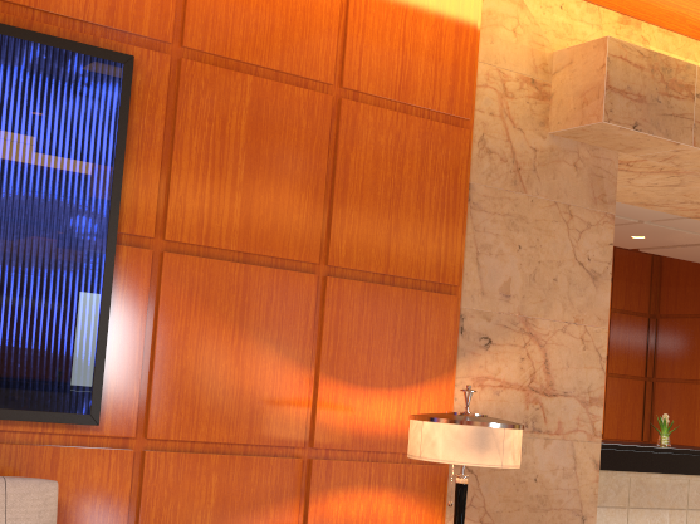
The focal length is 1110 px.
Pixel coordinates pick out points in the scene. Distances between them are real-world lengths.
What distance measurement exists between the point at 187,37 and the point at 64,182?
848 mm

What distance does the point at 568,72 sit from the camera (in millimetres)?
5732

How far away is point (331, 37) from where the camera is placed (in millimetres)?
4979

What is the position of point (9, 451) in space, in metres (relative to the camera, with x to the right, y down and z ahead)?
(-1.26, 0.70, 4.02)

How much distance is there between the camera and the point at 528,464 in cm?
560

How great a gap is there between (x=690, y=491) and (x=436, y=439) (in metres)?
5.05

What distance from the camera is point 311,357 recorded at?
15.8ft

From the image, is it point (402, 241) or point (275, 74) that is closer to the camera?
point (275, 74)

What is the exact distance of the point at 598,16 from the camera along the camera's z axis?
6046mm

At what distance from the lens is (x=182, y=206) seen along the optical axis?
14.8ft

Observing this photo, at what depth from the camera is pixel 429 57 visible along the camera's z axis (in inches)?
209

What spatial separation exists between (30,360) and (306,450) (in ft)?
4.39

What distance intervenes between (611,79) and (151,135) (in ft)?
7.74

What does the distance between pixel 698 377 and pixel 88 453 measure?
11.0 meters

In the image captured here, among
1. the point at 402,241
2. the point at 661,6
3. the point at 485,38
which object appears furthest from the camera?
the point at 661,6

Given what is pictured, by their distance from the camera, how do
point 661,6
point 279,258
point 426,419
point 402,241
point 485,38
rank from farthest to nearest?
point 661,6, point 485,38, point 402,241, point 279,258, point 426,419

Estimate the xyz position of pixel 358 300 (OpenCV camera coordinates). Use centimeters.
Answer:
(4, 17, 499)

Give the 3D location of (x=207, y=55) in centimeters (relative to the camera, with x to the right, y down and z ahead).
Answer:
(-59, -86, 463)

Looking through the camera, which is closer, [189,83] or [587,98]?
[189,83]

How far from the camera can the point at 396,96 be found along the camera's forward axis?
17.0 ft

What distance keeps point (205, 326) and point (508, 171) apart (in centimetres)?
188

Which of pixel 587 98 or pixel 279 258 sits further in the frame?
pixel 587 98

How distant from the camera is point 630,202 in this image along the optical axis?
7.46 m
